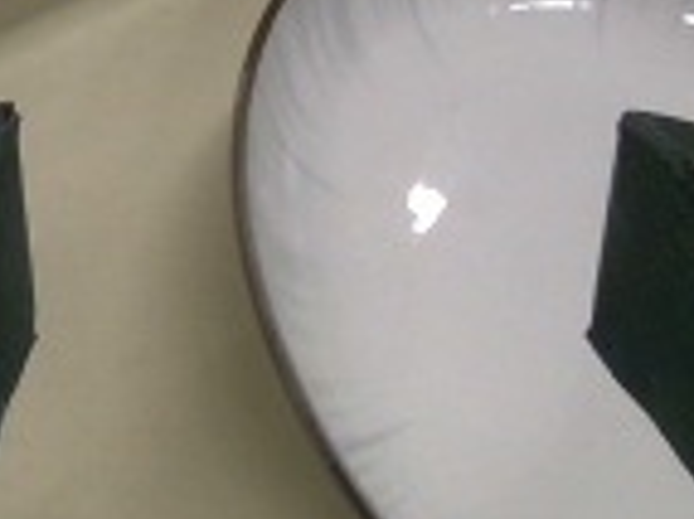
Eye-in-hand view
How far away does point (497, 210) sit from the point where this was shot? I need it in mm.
224 mm
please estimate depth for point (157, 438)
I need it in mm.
172 mm
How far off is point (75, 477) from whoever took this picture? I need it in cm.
16.4 cm
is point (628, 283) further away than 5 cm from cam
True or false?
true
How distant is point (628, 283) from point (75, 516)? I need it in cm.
9.4 cm
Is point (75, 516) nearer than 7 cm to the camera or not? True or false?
false
